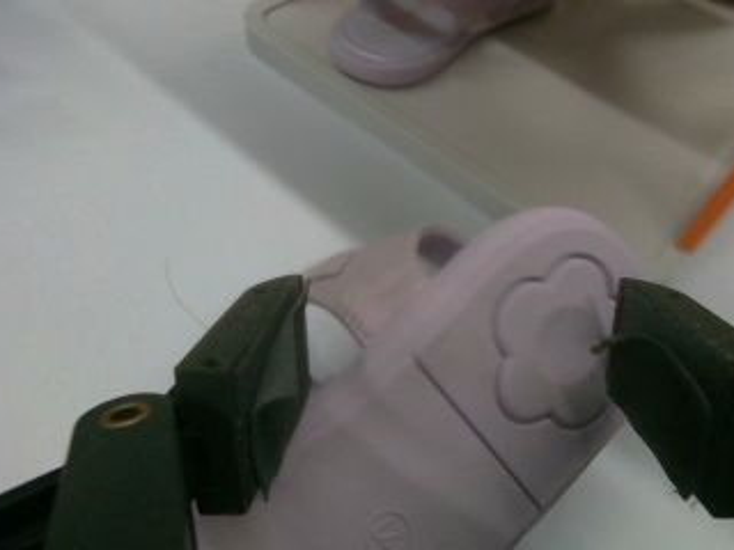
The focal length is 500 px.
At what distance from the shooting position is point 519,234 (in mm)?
91

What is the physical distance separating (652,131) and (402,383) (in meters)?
0.213

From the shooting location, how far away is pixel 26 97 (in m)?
0.234

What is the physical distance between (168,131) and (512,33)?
186mm

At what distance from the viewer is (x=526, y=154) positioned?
0.704ft

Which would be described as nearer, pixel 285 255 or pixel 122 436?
pixel 122 436

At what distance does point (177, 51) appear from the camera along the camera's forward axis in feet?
0.845

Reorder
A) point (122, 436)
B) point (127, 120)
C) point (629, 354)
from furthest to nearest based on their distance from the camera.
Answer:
point (127, 120), point (629, 354), point (122, 436)

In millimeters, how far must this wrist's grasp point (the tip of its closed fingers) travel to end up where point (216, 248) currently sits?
112

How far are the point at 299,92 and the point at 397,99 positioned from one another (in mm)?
50

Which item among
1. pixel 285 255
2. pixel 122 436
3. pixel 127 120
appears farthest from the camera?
pixel 127 120

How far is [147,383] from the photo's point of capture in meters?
0.163

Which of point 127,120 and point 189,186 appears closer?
point 189,186

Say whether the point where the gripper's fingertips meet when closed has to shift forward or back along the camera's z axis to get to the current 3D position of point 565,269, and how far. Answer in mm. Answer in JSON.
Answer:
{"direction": "back", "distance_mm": 19}

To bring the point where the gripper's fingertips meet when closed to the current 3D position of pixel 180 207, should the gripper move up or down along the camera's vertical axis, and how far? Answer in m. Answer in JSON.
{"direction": "up", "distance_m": 0.033}

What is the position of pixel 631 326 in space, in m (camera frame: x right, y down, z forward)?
(0.047, 0.009, 0.085)

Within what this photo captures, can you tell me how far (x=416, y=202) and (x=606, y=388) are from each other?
0.130m

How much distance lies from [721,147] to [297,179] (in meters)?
0.200

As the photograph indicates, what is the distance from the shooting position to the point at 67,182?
0.680 feet

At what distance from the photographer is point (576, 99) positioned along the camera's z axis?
23.8 centimetres

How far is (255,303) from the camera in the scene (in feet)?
0.274

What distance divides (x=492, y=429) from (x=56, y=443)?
13.1 centimetres

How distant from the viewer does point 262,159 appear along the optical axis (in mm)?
219

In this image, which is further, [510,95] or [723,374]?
[510,95]

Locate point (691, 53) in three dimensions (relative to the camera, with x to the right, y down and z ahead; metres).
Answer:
(0.186, -0.127, 0.269)

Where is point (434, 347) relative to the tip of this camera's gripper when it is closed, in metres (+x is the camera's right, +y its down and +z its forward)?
(-0.007, 0.006, -0.025)

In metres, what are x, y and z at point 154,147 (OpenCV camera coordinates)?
(-0.089, -0.054, 0.220)
